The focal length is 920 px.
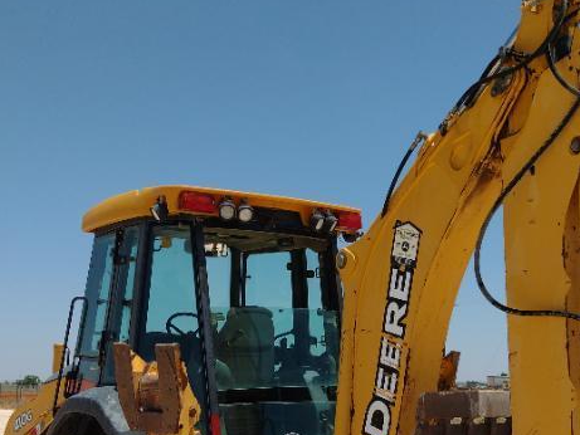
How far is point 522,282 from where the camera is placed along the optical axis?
394 cm

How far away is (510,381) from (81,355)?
3.60 m

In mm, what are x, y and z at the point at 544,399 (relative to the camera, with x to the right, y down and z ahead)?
(1054, 752, 3745)

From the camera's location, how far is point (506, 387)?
14.4 feet

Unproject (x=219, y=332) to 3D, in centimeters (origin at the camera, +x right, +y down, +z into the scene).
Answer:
(-43, 71, 562)

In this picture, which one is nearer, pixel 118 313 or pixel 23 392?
pixel 118 313

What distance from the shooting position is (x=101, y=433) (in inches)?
235

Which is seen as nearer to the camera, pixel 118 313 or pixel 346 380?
pixel 346 380

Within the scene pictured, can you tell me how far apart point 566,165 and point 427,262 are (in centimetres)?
85

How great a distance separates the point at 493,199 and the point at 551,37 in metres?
0.77

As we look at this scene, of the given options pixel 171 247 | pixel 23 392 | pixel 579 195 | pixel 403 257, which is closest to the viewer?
pixel 579 195

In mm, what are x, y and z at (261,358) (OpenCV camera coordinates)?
(-179, 880, 5688)

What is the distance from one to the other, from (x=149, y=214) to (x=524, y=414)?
2.83 meters

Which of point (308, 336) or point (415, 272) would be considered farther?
point (308, 336)

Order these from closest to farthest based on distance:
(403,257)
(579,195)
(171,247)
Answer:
(579,195), (403,257), (171,247)

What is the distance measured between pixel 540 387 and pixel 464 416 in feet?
1.55

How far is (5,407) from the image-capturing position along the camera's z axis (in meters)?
42.1

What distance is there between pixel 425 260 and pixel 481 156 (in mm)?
559

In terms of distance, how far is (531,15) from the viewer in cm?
418

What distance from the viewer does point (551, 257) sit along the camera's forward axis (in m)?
3.85

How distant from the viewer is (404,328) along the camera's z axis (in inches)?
174

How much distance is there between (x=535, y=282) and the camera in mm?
3885

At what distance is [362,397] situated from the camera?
457cm
